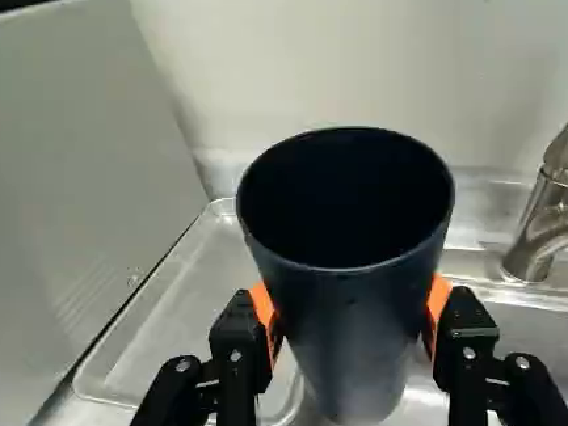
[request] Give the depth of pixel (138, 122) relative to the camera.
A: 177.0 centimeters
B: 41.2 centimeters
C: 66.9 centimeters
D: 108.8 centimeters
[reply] B
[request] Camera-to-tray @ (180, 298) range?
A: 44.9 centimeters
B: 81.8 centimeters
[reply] A
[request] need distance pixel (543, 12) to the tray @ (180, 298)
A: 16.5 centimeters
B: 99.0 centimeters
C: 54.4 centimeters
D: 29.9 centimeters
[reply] C
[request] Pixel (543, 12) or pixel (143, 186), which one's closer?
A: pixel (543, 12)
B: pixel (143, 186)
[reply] A
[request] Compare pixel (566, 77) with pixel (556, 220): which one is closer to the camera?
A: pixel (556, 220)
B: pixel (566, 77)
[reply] A
